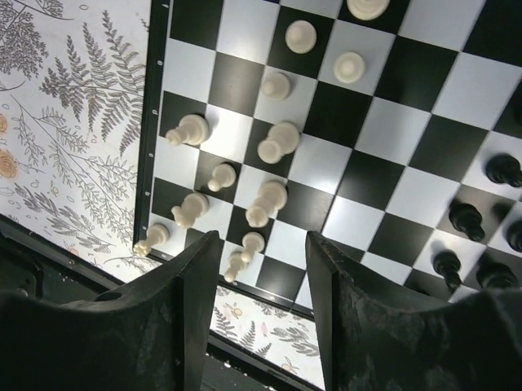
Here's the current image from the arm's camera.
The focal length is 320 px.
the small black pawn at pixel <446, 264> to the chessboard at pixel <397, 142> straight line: 8.2 cm
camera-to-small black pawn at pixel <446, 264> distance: 19.6 cm
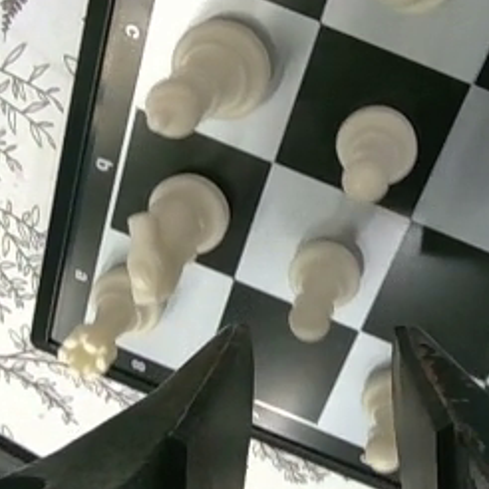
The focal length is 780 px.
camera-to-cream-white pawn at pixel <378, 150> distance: 14.7 cm
